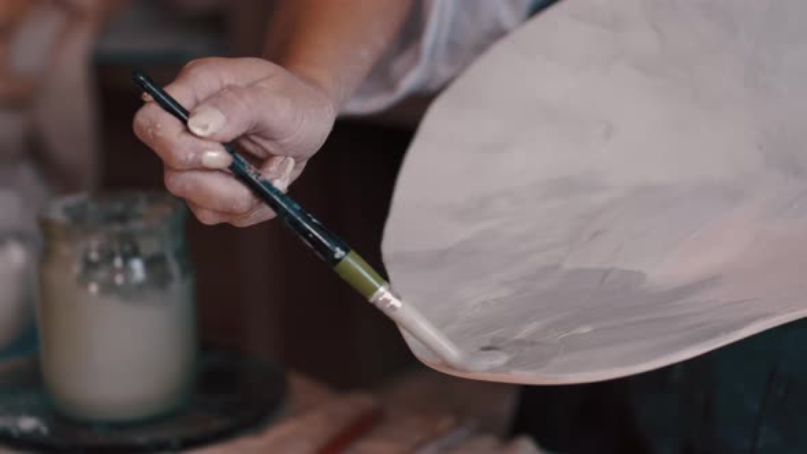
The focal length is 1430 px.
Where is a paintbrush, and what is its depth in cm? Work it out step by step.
Location: (327, 244)
Opposite edges: (133, 74), (478, 367)
Size in the image = sqrt((478 - 133)^2 + (367 - 74)^2) = 453 px
Physical size ≈ 20.4 cm
Distance from the camera = focal length * physical size / size in the image = 1430 * 20.4 / 453 = 64.4 cm
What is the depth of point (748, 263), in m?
0.671
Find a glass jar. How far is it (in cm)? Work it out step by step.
Location: (116, 306)
Opposite edges: (114, 194), (116, 421)
Size in the image = sqrt((116 - 114)^2 + (421 - 194)^2) = 227 px
Physical size ≈ 12.9 cm
Distance from the camera = focal length * physical size / size in the image = 1430 * 12.9 / 227 = 81.3 cm
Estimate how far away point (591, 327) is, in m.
0.644
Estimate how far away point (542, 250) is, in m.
0.722
